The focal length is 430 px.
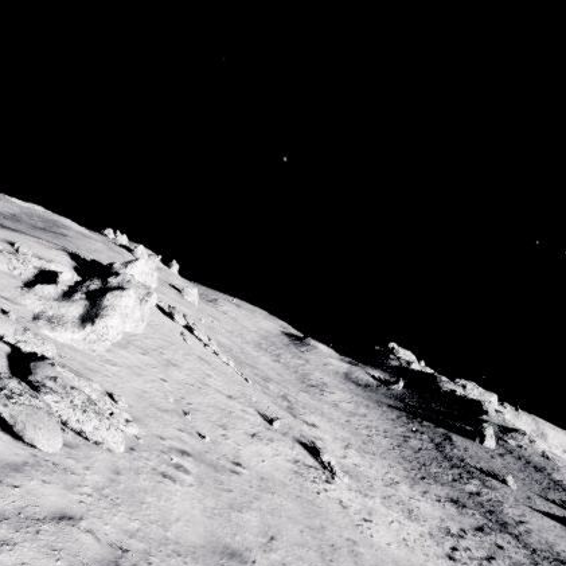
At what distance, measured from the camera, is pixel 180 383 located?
18.3 meters

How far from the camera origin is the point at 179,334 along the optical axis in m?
23.8

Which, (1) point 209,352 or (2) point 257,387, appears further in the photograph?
(2) point 257,387

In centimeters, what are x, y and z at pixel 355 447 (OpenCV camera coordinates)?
(586, 1369, 3820)

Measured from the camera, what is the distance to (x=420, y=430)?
218 feet

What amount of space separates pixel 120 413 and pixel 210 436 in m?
5.32

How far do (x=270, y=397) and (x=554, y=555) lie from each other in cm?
2337

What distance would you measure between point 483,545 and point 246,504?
862 inches

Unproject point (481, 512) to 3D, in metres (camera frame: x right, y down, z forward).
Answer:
(15.82, 18.45, 38.08)

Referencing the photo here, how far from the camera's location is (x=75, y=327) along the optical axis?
550 inches

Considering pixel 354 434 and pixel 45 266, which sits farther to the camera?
pixel 354 434

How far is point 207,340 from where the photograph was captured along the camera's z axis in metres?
26.7

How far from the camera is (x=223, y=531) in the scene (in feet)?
33.0

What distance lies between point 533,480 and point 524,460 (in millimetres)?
8817

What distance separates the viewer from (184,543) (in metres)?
8.47

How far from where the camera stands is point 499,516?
131 ft

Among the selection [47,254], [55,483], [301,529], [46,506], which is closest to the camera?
[46,506]

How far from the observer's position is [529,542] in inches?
1382

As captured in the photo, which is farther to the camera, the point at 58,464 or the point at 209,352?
the point at 209,352

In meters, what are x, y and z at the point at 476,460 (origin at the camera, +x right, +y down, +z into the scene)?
(25.19, 23.26, 61.68)

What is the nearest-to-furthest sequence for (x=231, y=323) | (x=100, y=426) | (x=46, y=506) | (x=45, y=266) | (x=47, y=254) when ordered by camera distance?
1. (x=46, y=506)
2. (x=100, y=426)
3. (x=45, y=266)
4. (x=47, y=254)
5. (x=231, y=323)

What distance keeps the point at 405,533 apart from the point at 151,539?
1653 cm

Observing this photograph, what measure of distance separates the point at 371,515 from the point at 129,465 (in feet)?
45.6
